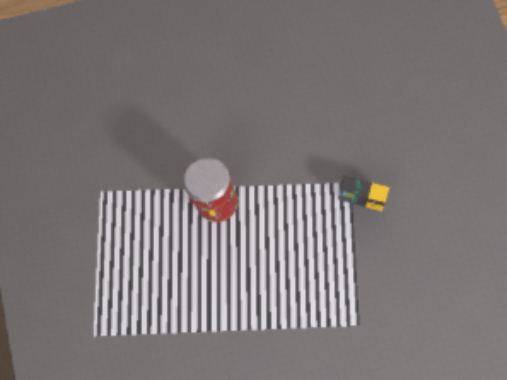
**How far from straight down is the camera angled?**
19 degrees

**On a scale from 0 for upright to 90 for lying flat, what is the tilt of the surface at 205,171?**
90 degrees

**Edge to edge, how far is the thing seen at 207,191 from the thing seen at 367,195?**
158mm

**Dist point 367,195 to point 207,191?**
242mm

